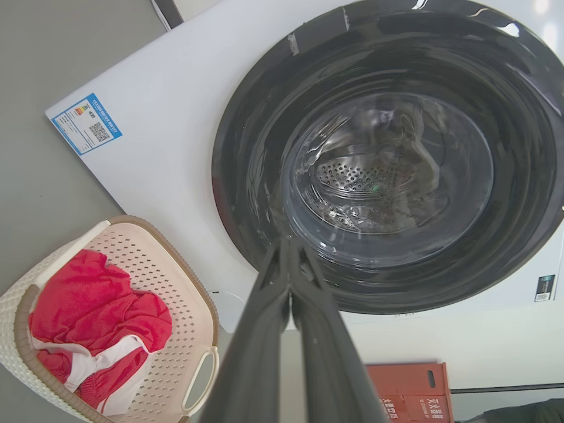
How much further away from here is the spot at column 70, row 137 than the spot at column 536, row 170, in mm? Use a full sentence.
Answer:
The spot at column 70, row 137 is more remote from the camera than the spot at column 536, row 170 by 135 mm.
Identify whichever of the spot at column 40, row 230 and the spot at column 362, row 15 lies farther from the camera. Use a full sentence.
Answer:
When the spot at column 40, row 230 and the spot at column 362, row 15 are compared by camera distance, the farther is the spot at column 40, row 230.
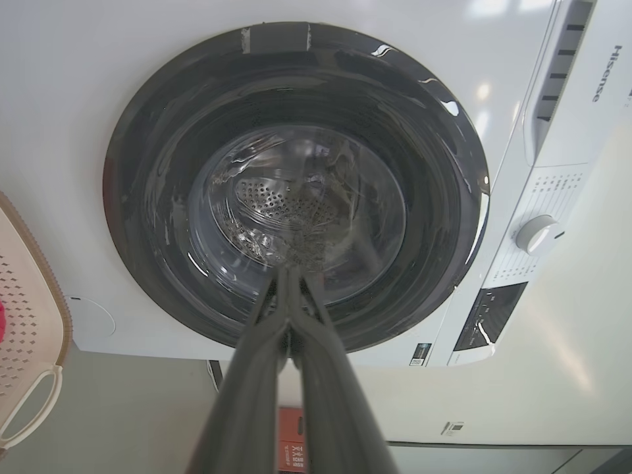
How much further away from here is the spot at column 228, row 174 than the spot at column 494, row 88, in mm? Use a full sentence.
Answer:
The spot at column 228, row 174 is more remote from the camera than the spot at column 494, row 88 by 67 mm.
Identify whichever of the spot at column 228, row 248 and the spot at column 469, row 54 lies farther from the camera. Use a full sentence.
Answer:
When the spot at column 228, row 248 and the spot at column 469, row 54 are compared by camera distance, the farther is the spot at column 228, row 248.
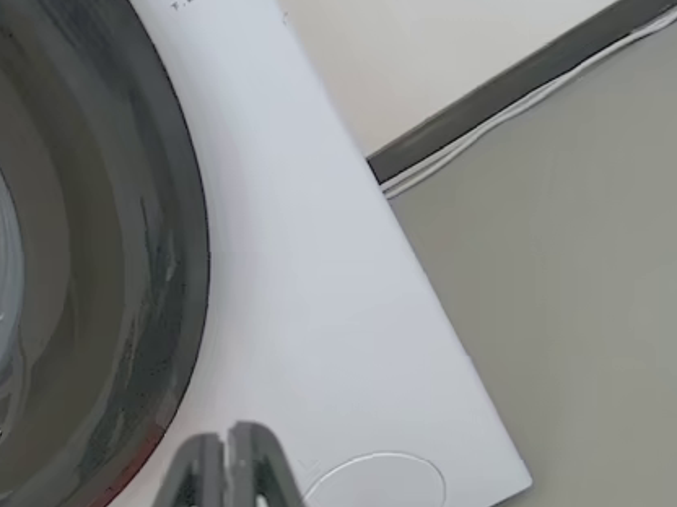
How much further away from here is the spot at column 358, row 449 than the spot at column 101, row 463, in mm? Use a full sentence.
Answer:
The spot at column 358, row 449 is more remote from the camera than the spot at column 101, row 463 by 89 mm.
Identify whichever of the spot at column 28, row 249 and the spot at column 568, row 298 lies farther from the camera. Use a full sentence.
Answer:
When the spot at column 28, row 249 and the spot at column 568, row 298 are compared by camera distance, the farther is the spot at column 568, row 298.
